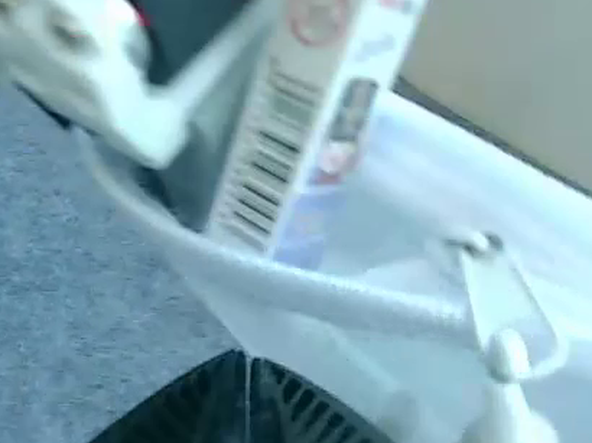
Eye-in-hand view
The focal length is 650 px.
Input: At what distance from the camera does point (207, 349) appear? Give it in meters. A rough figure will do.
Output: 0.32 meters
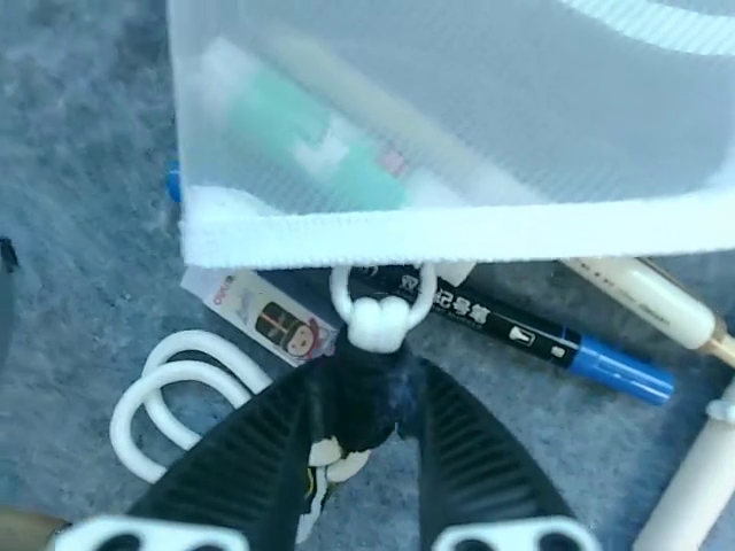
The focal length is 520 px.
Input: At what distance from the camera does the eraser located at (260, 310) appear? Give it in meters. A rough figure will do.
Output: 0.14 meters
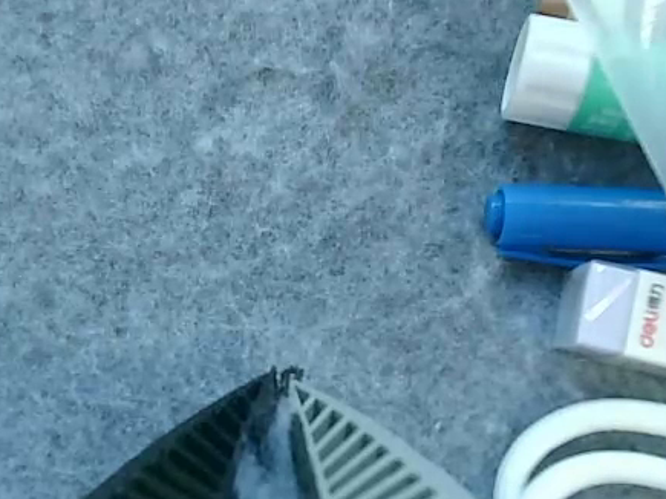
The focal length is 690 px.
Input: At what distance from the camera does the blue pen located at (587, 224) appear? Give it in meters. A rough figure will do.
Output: 0.13 meters
